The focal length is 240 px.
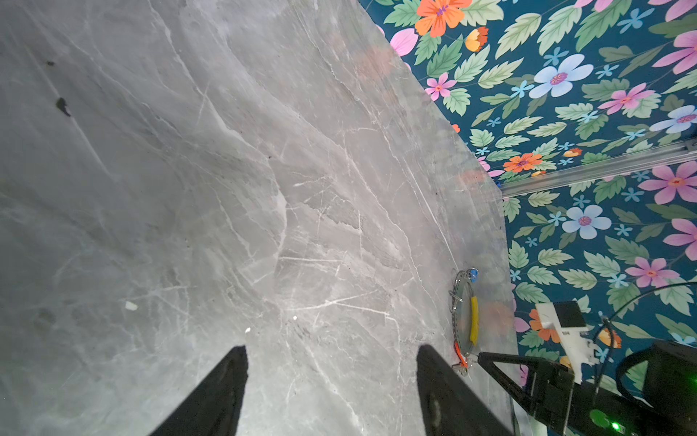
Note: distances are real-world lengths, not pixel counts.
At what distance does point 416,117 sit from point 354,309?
1.049 feet

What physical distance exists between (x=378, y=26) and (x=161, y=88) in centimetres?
37.7

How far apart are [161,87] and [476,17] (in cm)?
45.3

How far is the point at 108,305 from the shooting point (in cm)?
12.6

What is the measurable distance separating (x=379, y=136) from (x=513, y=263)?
0.666 metres

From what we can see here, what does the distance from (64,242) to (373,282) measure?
239 mm

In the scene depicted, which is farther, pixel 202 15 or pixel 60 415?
pixel 202 15

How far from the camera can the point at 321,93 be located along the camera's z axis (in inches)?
10.27

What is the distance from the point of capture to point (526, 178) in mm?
734

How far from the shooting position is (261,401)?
0.562 feet

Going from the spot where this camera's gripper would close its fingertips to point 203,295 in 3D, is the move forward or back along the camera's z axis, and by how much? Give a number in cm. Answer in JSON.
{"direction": "forward", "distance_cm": 6.3}

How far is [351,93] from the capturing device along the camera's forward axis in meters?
0.296

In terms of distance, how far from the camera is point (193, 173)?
6.44 inches

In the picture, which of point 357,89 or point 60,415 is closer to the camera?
point 60,415

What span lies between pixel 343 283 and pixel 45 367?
0.628ft

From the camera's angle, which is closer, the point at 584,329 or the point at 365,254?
the point at 365,254

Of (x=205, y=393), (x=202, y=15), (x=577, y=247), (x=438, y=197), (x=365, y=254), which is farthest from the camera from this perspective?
(x=577, y=247)

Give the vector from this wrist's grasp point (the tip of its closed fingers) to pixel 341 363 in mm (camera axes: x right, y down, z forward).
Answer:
(7, 72, 130)

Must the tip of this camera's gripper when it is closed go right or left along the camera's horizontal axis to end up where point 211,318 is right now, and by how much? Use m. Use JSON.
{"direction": "left", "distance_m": 0.079}

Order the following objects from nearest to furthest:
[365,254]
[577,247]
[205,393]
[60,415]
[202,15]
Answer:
[205,393], [60,415], [202,15], [365,254], [577,247]

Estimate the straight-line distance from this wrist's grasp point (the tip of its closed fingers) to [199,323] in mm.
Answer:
103

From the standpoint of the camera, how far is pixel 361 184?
28.3 centimetres

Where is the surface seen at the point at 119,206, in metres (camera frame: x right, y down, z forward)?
(-0.119, -0.008, 0.135)

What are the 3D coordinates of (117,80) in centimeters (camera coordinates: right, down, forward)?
(-12.7, -7.8, 14.3)

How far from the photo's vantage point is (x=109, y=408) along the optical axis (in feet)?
0.397

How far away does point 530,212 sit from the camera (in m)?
0.733

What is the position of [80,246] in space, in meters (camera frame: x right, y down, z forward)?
(-0.128, 0.012, 0.123)
